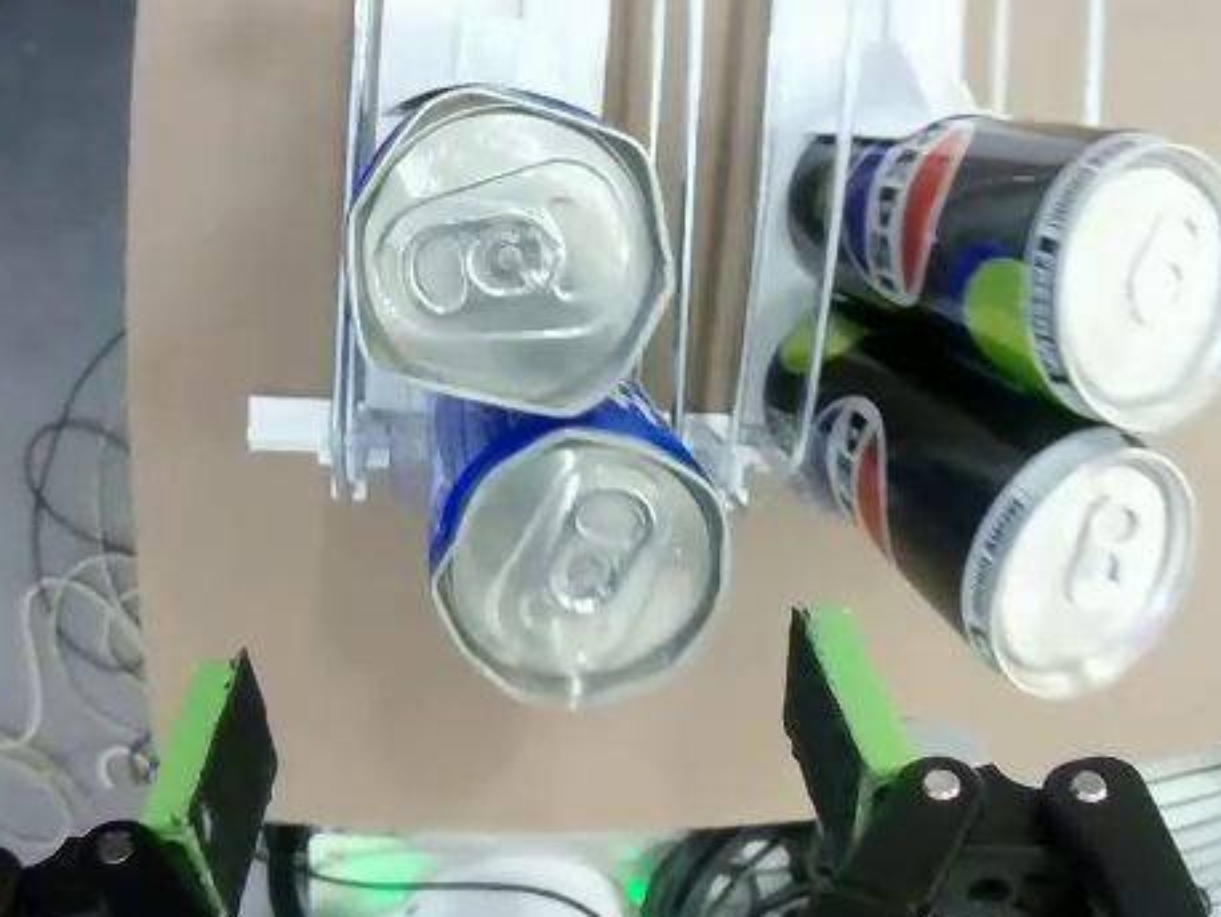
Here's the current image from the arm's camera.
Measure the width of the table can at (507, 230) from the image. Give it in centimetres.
About 5 centimetres
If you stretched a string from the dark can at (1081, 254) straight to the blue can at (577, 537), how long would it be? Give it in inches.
About 4 inches
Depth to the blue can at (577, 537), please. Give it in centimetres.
About 15 centimetres
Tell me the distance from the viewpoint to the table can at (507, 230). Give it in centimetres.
About 14 centimetres
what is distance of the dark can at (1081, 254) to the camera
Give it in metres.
About 0.15 metres
